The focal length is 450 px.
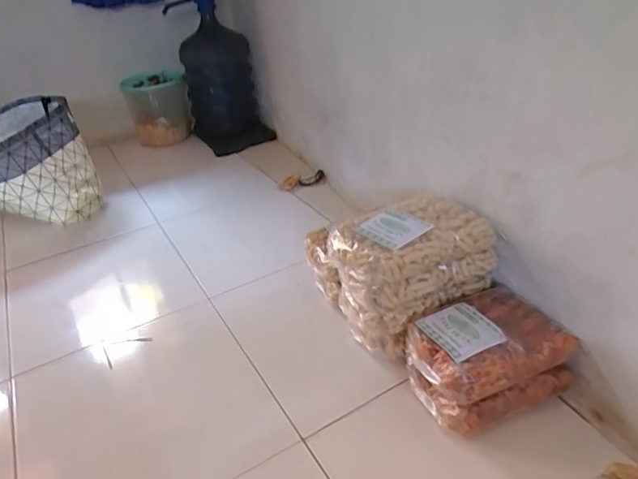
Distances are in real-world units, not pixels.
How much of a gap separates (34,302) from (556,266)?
112.5cm

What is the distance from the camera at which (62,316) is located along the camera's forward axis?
989mm

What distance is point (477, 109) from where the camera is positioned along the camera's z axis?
80.7cm

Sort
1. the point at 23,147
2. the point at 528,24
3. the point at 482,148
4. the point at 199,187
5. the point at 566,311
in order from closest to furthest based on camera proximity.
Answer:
the point at 528,24 < the point at 566,311 < the point at 482,148 < the point at 23,147 < the point at 199,187

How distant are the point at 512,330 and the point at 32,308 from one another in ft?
3.437

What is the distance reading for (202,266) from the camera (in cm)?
146.7

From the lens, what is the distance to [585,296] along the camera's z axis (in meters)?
0.687

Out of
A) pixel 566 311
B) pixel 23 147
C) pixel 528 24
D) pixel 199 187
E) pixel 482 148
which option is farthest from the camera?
pixel 199 187

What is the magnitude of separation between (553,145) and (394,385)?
1.466ft

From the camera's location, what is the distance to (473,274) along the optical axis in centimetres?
80.4

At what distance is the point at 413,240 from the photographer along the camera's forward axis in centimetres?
73.3

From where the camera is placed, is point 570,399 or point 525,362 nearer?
point 525,362

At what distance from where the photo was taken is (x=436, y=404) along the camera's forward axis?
0.715 m

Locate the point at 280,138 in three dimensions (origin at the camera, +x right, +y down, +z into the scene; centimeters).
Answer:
(-15.0, -38.5, 172.2)

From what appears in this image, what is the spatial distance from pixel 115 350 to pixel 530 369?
0.750 m

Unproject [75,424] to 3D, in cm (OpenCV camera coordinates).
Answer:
(-47.0, 35.6, 84.4)

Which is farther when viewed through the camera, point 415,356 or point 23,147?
point 23,147

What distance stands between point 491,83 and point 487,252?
0.281 meters

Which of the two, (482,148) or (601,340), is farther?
(482,148)

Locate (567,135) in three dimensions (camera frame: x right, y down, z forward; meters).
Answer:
(0.341, -0.143, 0.648)

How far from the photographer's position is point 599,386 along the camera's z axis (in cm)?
72.7

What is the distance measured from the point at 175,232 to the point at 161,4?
31.16 inches

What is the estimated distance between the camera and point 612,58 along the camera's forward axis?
56.0cm
